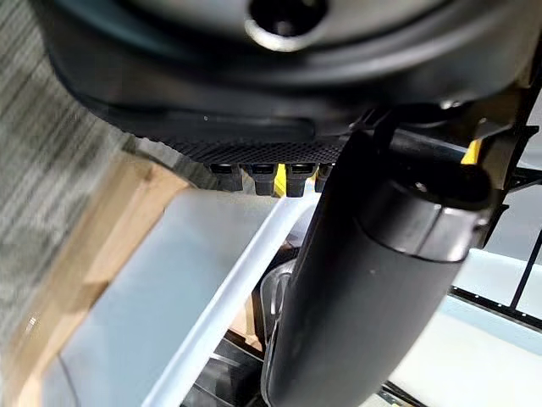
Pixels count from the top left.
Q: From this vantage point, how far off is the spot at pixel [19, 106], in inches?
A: 18.9 inches.
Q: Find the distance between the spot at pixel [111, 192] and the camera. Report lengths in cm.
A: 56.1 centimeters.
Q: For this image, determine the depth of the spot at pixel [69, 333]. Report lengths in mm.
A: 477 millimeters.
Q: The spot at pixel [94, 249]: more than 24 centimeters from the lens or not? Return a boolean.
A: True
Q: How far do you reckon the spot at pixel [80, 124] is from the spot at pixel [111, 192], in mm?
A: 163 millimeters.
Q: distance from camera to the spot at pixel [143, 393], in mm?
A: 316 millimeters.
